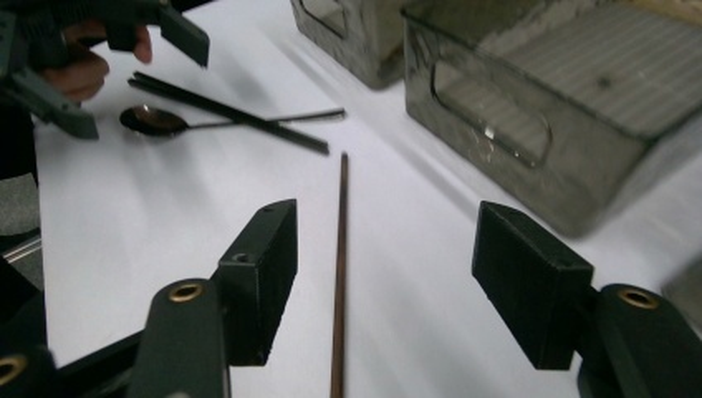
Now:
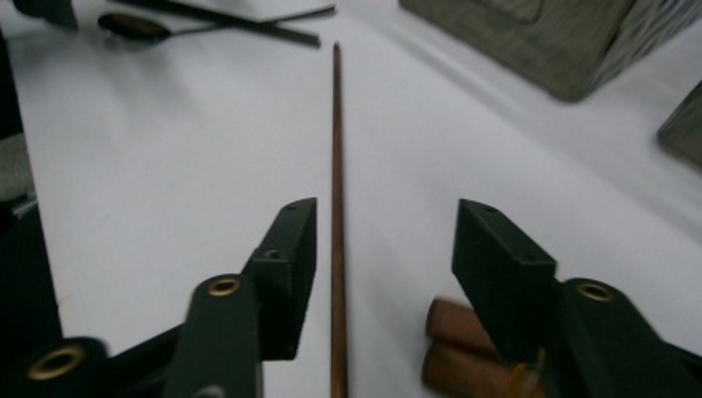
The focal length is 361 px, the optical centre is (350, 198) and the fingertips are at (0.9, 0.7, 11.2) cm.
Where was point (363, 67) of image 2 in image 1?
[369, 181]
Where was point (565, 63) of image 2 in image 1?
[568, 194]
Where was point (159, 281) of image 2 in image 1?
out of view
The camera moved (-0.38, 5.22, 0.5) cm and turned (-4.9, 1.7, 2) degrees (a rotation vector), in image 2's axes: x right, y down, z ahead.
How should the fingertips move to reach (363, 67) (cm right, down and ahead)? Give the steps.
Match in image 1: (369, 181)
Lens distortion: small
With the camera's turn undone = (369, 181) rotated by (4.9, -1.7, -2) degrees = (357, 149)
Disparity in y = 149 − 67 = 82 px
Pixels from centre = 149 − 198 = -49 px
Depth = (focal length × move down − pixels from centre × move ahead) / disparity = (361 × 5.22 − (-49) × 0.5) / 82 = (1884.42 − (-24.5)) / 82 = 1908.92 / 82 = 23.3 cm
Right of the camera = (x − centre x) × depth / focal length = (363 − 350) × 23.3 / 361 = 0.8 cm
Down from the camera = (y − centre y) × depth / focal length = (67 − 198) × 23.3 / 361 = -8.5 cm
From the fingertips = (right, down, depth) − fingertips = (0.8, -8.5, 23.3) − (0.9, 0.7, 11.2) = (-0.1, -9.2, 12.1) cm
Between the fingers? no
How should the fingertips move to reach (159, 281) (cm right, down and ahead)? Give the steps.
Match in image 1: out of view, so can't triangulate
Depth ≈ 17.2 cm
Right of the camera = (x − centre x) × depth / focal length = (159 − 350) × 17.2 / 361 = -9.1 cm
Down from the camera = (y − centre y) × depth / focal length = (281 − 198) × 17.2 / 361 = 4.0 cm
From the fingertips = (right, down, depth) − fingertips = (-9.1, 4.0, 17.2) − (0.9, 0.7, 11.2) = (-10.0, 3.3, 6.0) cm
Between the fingers? no
